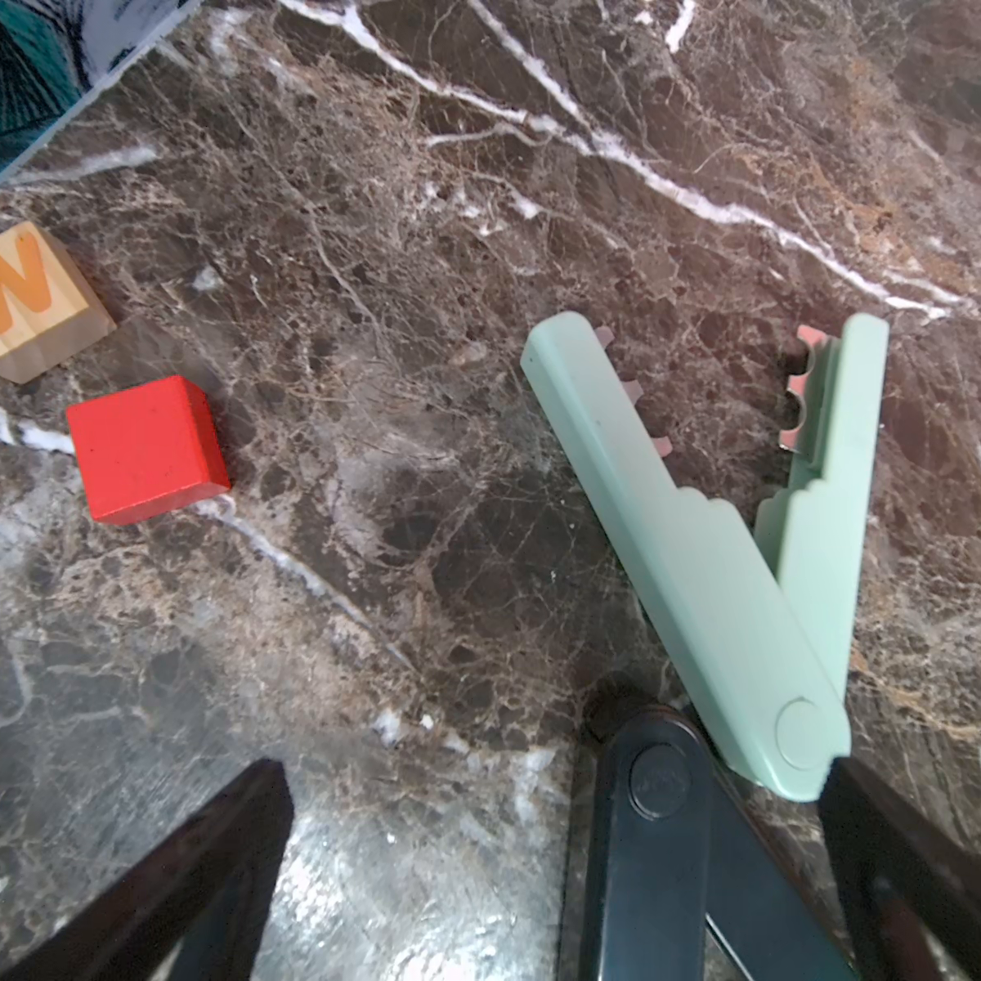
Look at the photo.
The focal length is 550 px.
Along the camera's left-right direction, which way would the dark pliers near [655, 848] have to move to get farther from the lettered wooden block near [18, 298]: right or left?
Answer:
Right
Suppose a tracker confused the two and placed the red block near [146, 450] at the dark pliers near [655, 848]'s location. In the image, is its error toward the right or left?
Answer:
Right
Which of the two gets the smaller horizontal pixel coordinate, the mint pliers near [688, 562] or the red block near [146, 450]?
Answer:
The red block
When the gripper slides sideways to push the lettered wooden block near [18, 298], which side of the gripper leads, right or left, from the camera's view?
Answer:
Left
